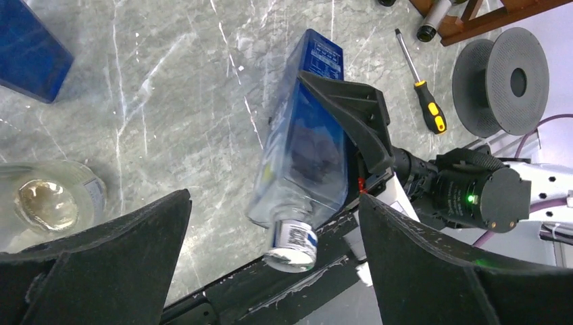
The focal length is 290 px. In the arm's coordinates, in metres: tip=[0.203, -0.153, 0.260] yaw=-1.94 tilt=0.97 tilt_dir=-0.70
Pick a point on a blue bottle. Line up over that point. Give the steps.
Blue bottle: pixel (36, 60)
Where the gripper would land: (199, 178)
Error right in the image ≈ -0.146 m
Error up in the image ≈ 0.103 m
Image right, in the arm's axes = (cos(yaw), sin(yaw)) = (cos(-1.94), sin(-1.94)) = (-0.361, -0.933)
Image up, in the arm's axes = (-sin(yaw), cos(yaw)) = (0.933, -0.361)
Move = error right × image right + error up × image up = -0.146 × (-0.361, -0.933) + 0.103 × (0.933, -0.361) = (0.149, 0.099) m
Goal = tip + move = (0.203, -0.153) + (0.149, 0.099) = (0.352, -0.054) m
Distance to move = √(0.149² + 0.099²) = 0.179 m
Lined up before the move (within 0.02 m)? 0.179 ≥ 0.02, so no
